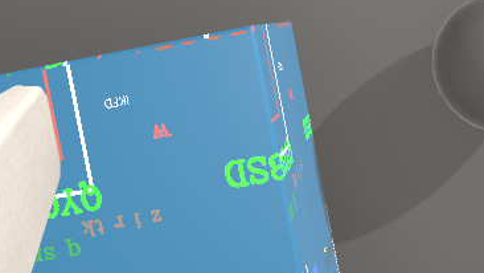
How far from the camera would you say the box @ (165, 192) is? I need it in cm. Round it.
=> 17 cm
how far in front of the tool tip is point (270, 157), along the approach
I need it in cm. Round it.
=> 5 cm
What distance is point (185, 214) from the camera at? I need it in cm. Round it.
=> 17 cm
